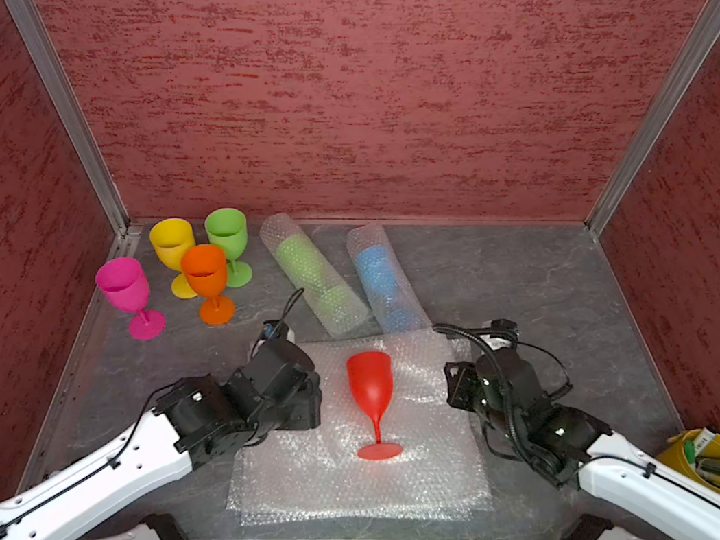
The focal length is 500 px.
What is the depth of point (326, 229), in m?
1.227
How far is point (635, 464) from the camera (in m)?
0.530
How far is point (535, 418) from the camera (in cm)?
62.1
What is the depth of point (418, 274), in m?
1.139
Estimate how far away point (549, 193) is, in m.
1.200
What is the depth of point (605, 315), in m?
1.071
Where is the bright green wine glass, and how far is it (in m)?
(226, 226), 1.039 m
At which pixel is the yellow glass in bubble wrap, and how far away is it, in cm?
(170, 238), 101.4 cm
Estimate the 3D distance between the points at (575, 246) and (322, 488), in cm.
82.2
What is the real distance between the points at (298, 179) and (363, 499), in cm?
69.0
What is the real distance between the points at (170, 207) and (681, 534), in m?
1.143
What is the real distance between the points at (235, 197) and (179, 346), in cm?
38.9
